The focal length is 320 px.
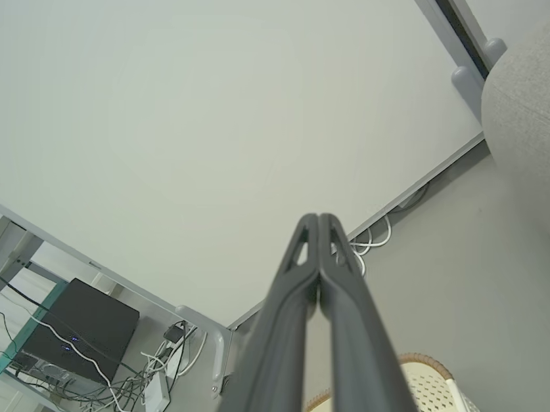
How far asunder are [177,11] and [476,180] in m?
0.717

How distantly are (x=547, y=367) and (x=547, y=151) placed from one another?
345 mm

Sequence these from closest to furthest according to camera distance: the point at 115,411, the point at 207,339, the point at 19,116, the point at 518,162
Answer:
the point at 518,162 < the point at 19,116 < the point at 207,339 < the point at 115,411

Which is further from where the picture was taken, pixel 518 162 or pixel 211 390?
pixel 211 390

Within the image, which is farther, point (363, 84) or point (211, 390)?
point (211, 390)

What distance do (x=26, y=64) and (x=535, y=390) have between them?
1.022m

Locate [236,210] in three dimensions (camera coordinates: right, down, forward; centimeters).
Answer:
(-9.4, 1.2, 81.1)

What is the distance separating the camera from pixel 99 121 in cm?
70.9

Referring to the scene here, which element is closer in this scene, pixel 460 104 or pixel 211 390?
pixel 460 104

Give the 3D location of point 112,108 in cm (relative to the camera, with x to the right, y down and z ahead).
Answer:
(-32.7, -19.7, 69.3)

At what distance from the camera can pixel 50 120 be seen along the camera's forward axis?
0.713 meters

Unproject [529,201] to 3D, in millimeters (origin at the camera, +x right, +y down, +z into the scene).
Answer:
(307, -6, 346)

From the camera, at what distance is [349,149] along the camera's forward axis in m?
0.713

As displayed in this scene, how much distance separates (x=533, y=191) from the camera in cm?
30.7

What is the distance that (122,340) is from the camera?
2.038m

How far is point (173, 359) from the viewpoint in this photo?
135.6 centimetres

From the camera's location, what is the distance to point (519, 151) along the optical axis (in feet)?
0.978

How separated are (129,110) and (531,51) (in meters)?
0.688

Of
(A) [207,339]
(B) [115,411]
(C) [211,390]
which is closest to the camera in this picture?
(C) [211,390]

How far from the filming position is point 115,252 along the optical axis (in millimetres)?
892

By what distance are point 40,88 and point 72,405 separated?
2036 millimetres

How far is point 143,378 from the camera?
1484mm

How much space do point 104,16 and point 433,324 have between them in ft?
2.719
